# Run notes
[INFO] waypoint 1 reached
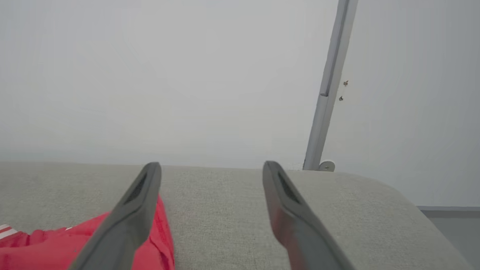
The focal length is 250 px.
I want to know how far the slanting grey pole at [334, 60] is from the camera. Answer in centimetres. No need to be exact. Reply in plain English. Somewhere near 61 centimetres.
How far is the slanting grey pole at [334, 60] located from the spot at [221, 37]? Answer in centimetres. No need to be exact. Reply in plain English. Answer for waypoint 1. Best guess: 27 centimetres.
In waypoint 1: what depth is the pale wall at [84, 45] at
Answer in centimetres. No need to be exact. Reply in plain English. The depth is 48 centimetres.
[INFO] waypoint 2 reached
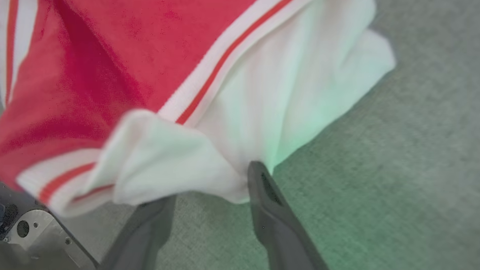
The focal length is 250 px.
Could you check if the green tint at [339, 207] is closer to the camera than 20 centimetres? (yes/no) yes
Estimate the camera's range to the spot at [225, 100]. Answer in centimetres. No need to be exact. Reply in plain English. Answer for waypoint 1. Maybe 58 centimetres.
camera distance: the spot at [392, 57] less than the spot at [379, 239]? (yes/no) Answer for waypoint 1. no
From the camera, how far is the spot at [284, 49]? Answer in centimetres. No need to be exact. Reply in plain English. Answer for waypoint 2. The spot at [284, 49] sits about 10 centimetres away.
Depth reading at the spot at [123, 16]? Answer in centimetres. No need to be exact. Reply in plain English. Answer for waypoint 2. 11 centimetres from the camera.
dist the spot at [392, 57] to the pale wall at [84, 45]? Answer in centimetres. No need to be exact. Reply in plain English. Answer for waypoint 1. The distance is about 70 centimetres.
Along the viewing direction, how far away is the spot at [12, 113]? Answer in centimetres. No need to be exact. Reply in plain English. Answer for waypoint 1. Roughly 52 centimetres.
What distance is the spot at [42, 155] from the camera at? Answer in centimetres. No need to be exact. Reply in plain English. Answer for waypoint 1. I'd say 57 centimetres.
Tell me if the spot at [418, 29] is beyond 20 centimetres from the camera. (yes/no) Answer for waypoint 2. no
